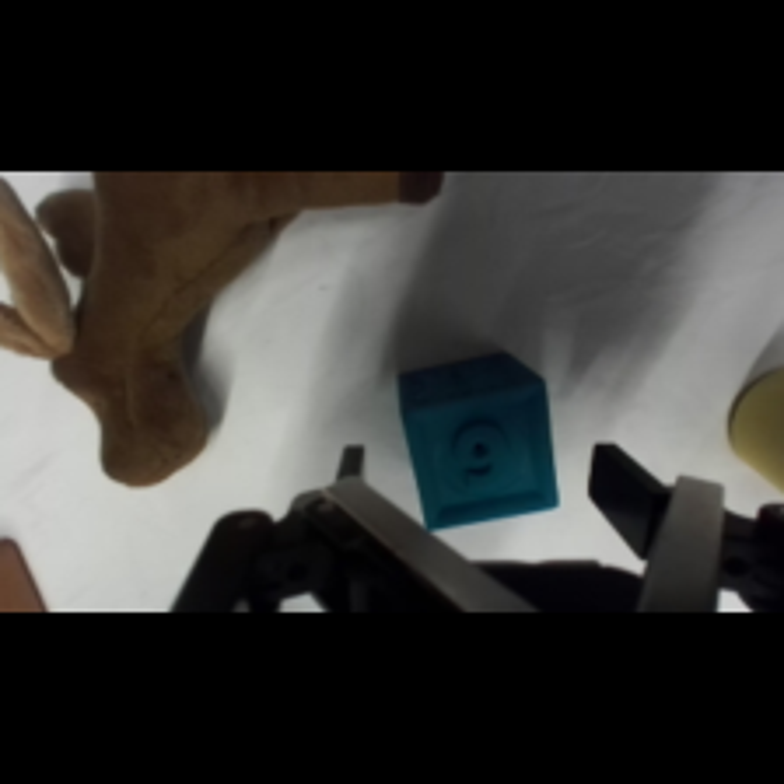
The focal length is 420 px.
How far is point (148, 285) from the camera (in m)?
0.15
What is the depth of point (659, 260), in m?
0.20
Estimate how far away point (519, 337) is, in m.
0.20
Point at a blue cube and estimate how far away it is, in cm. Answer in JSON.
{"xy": [481, 435], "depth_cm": 16.8}
